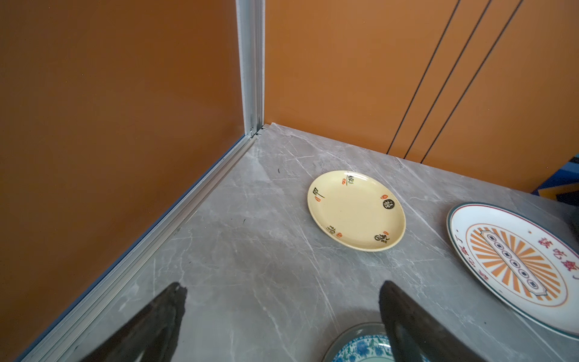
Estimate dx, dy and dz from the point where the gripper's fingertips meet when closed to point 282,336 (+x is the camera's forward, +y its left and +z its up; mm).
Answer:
(119, -1, -105)

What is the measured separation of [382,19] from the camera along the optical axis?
34.7cm

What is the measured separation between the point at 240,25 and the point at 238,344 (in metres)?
0.476

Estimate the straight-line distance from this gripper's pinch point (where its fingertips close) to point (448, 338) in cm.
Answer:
6.1

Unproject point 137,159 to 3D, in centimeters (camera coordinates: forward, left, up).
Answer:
(26.4, 18.7, 2.3)

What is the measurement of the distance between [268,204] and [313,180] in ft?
0.330

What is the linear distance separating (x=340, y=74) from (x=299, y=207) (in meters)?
0.276

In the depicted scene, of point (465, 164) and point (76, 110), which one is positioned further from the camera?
point (465, 164)

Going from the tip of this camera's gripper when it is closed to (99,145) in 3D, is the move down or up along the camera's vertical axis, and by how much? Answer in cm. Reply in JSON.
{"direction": "up", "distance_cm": 8.3}

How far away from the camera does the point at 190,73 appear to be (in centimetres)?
31.0

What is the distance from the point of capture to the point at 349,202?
34.9 cm

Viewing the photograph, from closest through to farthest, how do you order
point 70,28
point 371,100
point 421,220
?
point 70,28, point 421,220, point 371,100

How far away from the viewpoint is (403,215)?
1.032ft

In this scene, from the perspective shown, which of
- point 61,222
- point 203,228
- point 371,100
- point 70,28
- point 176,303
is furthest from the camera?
point 371,100

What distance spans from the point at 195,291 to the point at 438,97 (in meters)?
0.496

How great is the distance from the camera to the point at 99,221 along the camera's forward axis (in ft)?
0.773

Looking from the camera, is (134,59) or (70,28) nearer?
(70,28)

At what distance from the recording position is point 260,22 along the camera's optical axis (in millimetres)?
411

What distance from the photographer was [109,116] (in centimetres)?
22.1

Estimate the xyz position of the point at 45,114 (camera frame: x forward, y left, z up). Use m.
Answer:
(0.174, 0.205, 0.051)

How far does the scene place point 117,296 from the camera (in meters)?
0.229

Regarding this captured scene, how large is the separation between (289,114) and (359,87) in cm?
17.2

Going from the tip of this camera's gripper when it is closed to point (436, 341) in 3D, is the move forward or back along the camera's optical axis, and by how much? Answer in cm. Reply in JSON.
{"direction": "back", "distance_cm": 3.0}

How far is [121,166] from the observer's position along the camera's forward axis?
9.70 inches

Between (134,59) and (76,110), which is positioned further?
(134,59)

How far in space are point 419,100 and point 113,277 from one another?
553 millimetres

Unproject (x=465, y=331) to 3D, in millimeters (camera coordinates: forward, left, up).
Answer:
(226, -205, -160)
